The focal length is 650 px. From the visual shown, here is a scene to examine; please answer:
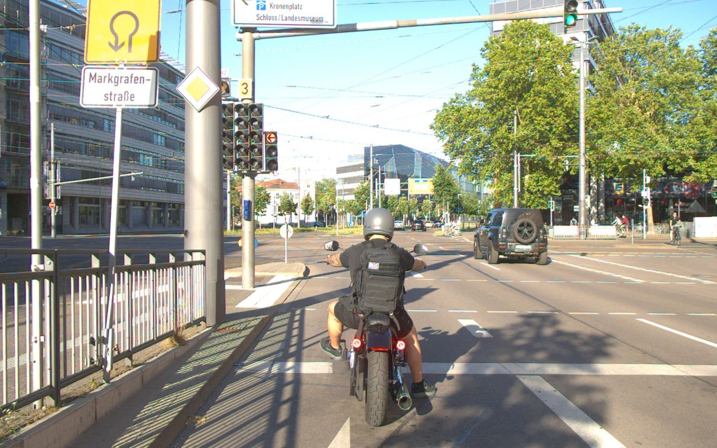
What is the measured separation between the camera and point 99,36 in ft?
17.4

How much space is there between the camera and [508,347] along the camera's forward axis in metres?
7.95

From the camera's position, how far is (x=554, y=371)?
22.0ft

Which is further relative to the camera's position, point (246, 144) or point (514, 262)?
point (514, 262)

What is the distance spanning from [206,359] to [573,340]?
4.79 meters

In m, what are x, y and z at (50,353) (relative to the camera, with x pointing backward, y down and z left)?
(-4.23, 0.79, 1.98)

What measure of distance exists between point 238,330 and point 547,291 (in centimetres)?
838

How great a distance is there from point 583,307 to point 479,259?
43.0ft

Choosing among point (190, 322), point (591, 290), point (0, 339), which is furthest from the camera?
point (591, 290)

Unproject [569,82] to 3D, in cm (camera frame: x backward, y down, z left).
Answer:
(-6098, -1272, -1992)

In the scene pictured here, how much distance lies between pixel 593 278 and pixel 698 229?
3496 cm

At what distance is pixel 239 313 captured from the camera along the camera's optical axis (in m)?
10.2

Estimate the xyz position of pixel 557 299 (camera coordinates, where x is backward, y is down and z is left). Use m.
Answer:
(-12.97, 1.43, -3.97)

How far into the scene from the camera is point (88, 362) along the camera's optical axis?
4.77 m

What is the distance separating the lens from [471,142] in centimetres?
6228

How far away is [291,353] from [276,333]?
1363 millimetres

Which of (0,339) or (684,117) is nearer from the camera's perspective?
(0,339)

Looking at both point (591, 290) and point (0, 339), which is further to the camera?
point (591, 290)

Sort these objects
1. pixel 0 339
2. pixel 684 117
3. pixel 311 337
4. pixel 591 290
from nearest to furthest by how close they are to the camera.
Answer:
pixel 0 339 → pixel 311 337 → pixel 591 290 → pixel 684 117

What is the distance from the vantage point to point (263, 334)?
342 inches

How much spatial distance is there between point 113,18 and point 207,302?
158 inches

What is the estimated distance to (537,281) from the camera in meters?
16.9

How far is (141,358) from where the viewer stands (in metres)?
5.72
